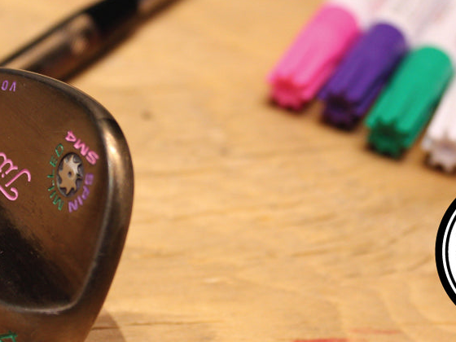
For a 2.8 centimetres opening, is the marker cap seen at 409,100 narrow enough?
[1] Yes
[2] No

[1] Yes

